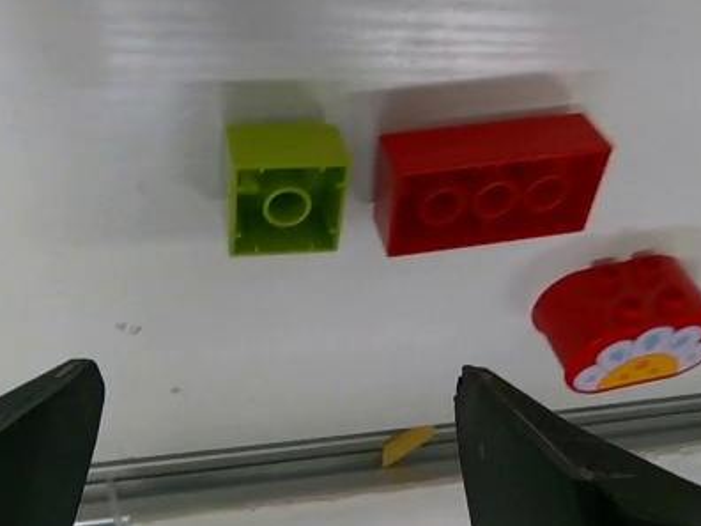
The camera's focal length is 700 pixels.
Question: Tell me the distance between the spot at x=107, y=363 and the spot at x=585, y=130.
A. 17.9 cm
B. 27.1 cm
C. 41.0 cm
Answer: A

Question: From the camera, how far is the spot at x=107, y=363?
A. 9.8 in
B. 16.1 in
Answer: A

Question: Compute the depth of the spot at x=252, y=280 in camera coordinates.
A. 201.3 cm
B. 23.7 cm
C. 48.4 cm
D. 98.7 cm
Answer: B

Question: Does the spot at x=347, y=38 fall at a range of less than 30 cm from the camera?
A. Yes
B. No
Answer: A

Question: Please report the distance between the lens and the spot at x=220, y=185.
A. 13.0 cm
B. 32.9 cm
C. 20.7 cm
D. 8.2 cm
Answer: C

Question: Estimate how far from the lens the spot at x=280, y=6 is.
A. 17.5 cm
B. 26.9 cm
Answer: A

